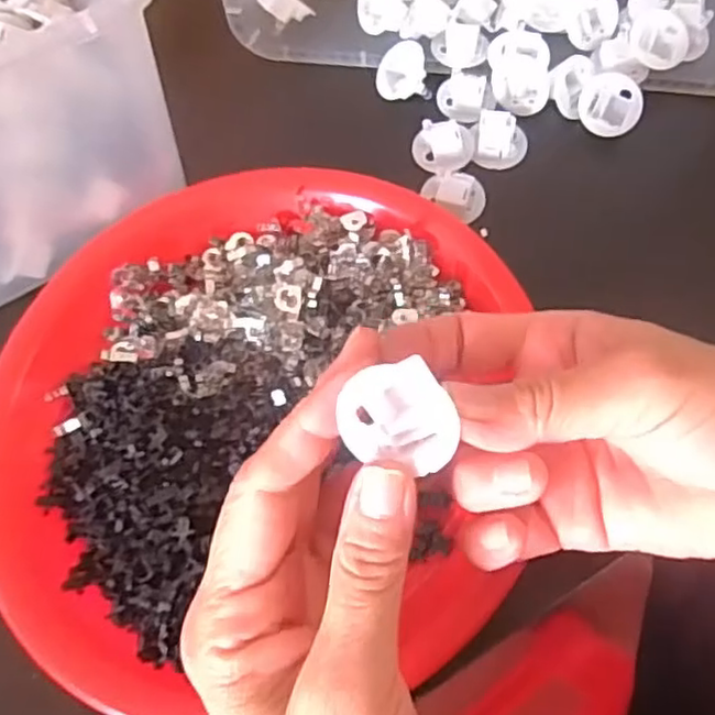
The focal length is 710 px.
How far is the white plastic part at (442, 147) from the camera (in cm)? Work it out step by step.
Opposite edges: (411, 147), (473, 147)
Physical span ≈ 3.3 cm
Span in pixels = 473 − 411 = 62 px
Depth = focal length × physical span ÷ span in pixels = 710 × 3.3 ÷ 62 = 37.8 cm
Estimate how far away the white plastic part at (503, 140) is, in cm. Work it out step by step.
Opposite edges: (499, 110), (499, 171)
Physical span ≈ 3.2 cm
Span in pixels = 171 − 110 = 61 px
Depth = focal length × physical span ÷ span in pixels = 710 × 3.2 ÷ 61 = 37.2 cm
